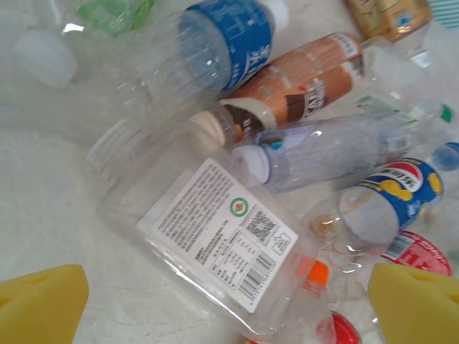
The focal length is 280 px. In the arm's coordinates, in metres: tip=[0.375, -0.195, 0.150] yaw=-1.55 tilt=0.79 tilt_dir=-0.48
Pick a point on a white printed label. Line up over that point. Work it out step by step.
White printed label: pixel (215, 236)
Going straight down, the gripper lands at: (167, 261)
Offset right in the image ≈ 0.029 m
Offset up in the image ≈ 0.013 m
Image right, in the arm's axes = (cos(yaw), sin(yaw)) = (cos(-1.55), sin(-1.55)) = (0.021, -1.000)
Image up, in the arm's axes = (-sin(yaw), cos(yaw)) = (1.000, 0.021)
Move = offset right · image right + offset up · image up = 0.029 · (0.021, -1.000) + 0.013 · (1.000, 0.021) = (0.014, -0.029) m
Goal = tip + move = (0.375, -0.195) + (0.014, -0.029) = (0.389, -0.224) m
Distance to move = √(0.014² + (-0.029)²) = 0.032 m
Lined up to begin with (within 0.02 m)? 0.032 ≥ 0.02, so no
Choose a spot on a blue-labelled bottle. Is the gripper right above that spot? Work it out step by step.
Blue-labelled bottle: pixel (229, 43)
Going straight down, the gripper lands at: (167, 261)
Offset right in the image ≈ 0.033 m
Offset up in the image ≈ 0.142 m
Image right, in the arm's axes = (cos(yaw), sin(yaw)) = (cos(-1.55), sin(-1.55)) = (0.021, -1.000)
Image up, in the arm's axes = (-sin(yaw), cos(yaw)) = (1.000, 0.021)
Move = offset right · image right + offset up · image up = 0.033 · (0.021, -1.000) + 0.142 · (1.000, 0.021) = (0.143, -0.030) m
Goal = tip + move = (0.375, -0.195) + (0.143, -0.030) = (0.518, -0.225) m
Distance to move = √(0.143² + (-0.030)²) = 0.146 m
Lined up (within 0.02 m)? 0.146 ≥ 0.02, so no
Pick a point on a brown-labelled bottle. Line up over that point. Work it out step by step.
Brown-labelled bottle: pixel (301, 86)
Going straight down, the gripper lands at: (167, 261)
Offset right in the image ≈ 0.098 m
Offset up in the image ≈ 0.128 m
Image right, in the arm's axes = (cos(yaw), sin(yaw)) = (cos(-1.55), sin(-1.55)) = (0.021, -1.000)
Image up, in the arm's axes = (-sin(yaw), cos(yaw)) = (1.000, 0.021)
Move = offset right · image right + offset up · image up = 0.098 · (0.021, -1.000) + 0.128 · (1.000, 0.021) = (0.130, -0.095) m
Goal = tip + move = (0.375, -0.195) + (0.130, -0.095) = (0.505, -0.290) m
Distance to move = √(0.130² + (-0.095)²) = 0.161 m
Lined up to begin with (within 0.02 m)? 0.161 ≥ 0.02, so no
